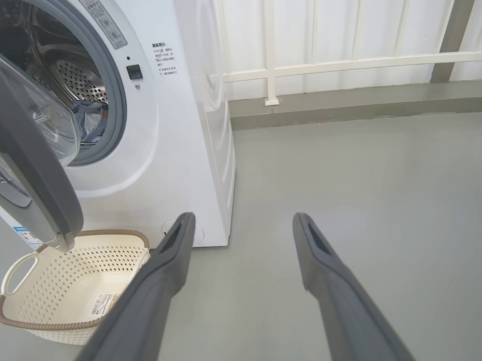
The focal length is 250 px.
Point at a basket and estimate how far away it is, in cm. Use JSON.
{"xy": [58, 304], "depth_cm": 55.6}
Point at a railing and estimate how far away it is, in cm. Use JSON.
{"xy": [239, 76], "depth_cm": 111.9}
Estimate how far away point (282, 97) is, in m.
1.262
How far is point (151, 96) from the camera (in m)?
0.406
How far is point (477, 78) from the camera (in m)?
1.110
